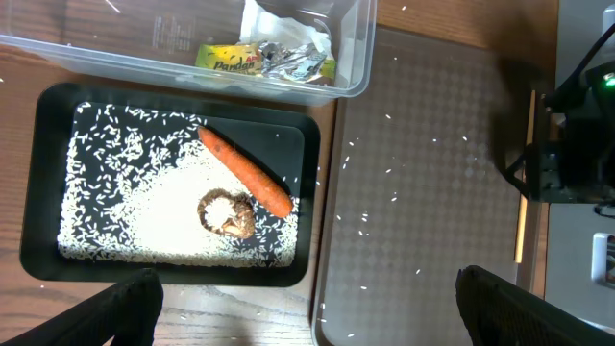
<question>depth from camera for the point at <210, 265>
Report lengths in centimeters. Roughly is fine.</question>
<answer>roughly 35 centimeters</answer>
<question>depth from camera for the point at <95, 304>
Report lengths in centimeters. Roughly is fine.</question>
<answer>roughly 7 centimeters</answer>
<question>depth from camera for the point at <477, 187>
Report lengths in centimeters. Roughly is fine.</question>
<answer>roughly 42 centimeters</answer>
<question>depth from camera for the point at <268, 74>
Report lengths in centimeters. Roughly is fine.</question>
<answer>roughly 32 centimeters</answer>
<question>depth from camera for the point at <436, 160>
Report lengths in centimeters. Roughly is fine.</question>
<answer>roughly 41 centimeters</answer>
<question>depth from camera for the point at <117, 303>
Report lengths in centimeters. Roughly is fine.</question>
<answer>roughly 7 centimeters</answer>
